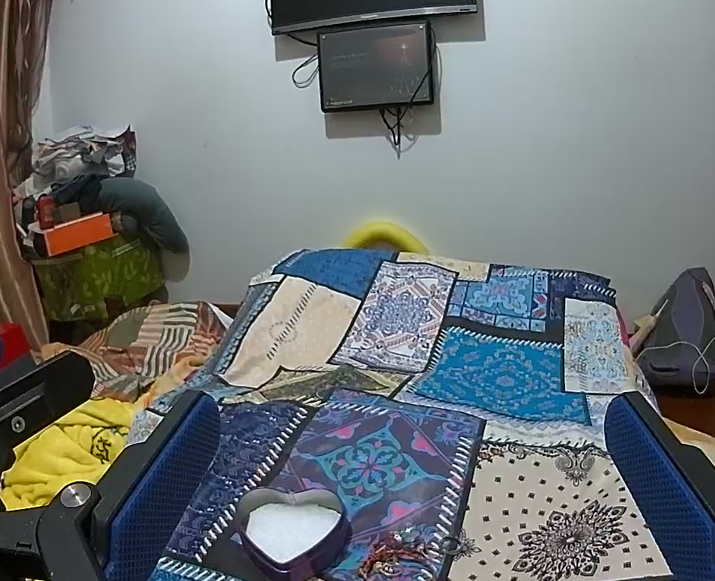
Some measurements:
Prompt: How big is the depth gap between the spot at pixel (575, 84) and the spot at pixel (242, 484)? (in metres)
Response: 0.88 m

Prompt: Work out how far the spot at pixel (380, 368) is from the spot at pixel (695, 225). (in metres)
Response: 1.42 m

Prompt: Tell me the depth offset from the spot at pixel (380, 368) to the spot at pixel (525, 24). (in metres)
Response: 0.55 m

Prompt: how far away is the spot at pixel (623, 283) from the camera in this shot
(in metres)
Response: 1.54 m

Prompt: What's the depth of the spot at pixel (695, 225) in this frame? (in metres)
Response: 1.38 m

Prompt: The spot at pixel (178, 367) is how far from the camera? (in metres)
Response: 0.86 m

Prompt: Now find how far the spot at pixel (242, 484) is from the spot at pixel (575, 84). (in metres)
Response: 1.53 m

